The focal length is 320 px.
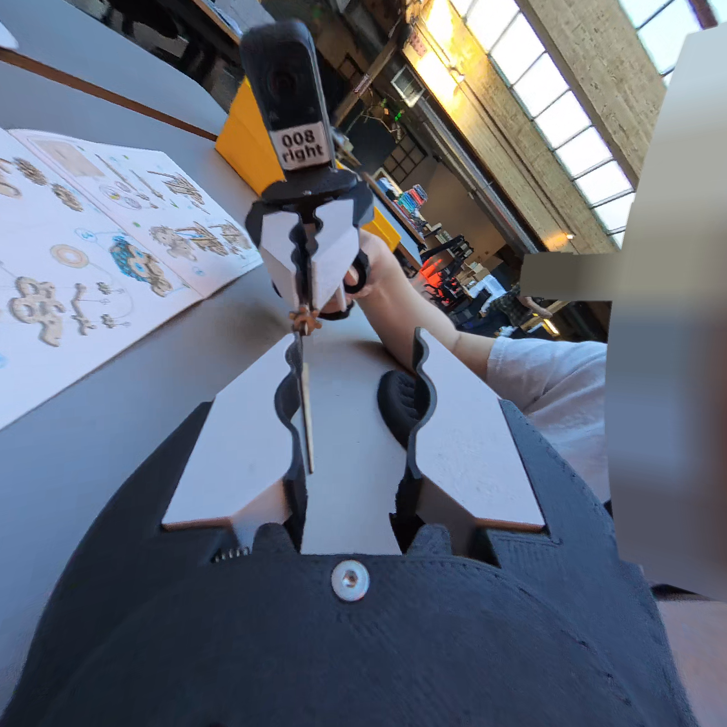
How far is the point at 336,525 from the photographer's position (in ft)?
0.655

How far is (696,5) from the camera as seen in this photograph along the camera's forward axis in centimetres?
306.3

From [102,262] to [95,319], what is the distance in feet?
0.140

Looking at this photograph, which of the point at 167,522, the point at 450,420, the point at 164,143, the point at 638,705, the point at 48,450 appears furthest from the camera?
the point at 164,143

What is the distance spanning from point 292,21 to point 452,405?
24.2cm

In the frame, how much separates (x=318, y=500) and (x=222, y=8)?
3.506 metres

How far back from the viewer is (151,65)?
450mm

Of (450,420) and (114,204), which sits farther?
(114,204)

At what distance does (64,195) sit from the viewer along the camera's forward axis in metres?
0.185

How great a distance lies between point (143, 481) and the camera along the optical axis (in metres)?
0.070

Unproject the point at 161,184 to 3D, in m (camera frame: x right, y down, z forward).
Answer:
(-0.182, -0.162, 0.283)

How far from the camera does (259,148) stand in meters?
0.424

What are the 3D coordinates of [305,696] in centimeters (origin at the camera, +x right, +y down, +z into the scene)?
(-0.7, 4.2, 4.0)

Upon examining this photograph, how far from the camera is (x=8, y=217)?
0.502 feet

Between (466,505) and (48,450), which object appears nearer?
(466,505)

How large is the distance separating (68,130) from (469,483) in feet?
1.160

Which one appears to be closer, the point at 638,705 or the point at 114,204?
the point at 638,705

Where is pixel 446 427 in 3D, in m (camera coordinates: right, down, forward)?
(0.022, 0.017, 0.083)

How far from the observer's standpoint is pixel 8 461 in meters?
0.108

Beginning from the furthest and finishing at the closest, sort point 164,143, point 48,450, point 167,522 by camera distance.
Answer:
1. point 164,143
2. point 48,450
3. point 167,522

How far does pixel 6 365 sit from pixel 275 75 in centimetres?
21.3

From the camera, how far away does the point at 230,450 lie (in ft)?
0.254

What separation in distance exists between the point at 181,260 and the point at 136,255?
38 millimetres
